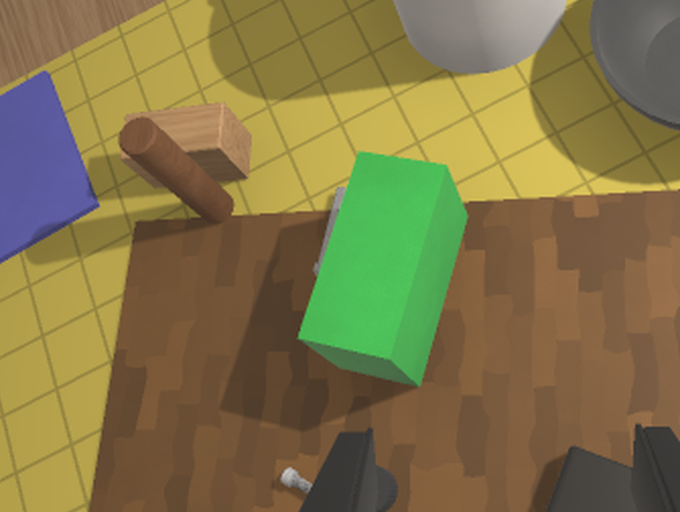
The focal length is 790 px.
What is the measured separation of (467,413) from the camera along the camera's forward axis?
1.148 ft

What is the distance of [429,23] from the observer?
1.273 feet

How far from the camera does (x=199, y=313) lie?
41.3 cm

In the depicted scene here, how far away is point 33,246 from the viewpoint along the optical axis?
0.463 metres

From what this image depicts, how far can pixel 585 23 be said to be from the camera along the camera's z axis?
15.94 inches

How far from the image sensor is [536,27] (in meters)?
0.393

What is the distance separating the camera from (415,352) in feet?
1.131

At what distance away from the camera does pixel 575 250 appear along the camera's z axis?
361 mm

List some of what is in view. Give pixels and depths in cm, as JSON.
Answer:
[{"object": "bolt", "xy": [295, 480], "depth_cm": 35.9}, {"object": "block", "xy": [386, 269], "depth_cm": 32.9}, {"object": "cylinder", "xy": [175, 169], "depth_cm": 37.9}]
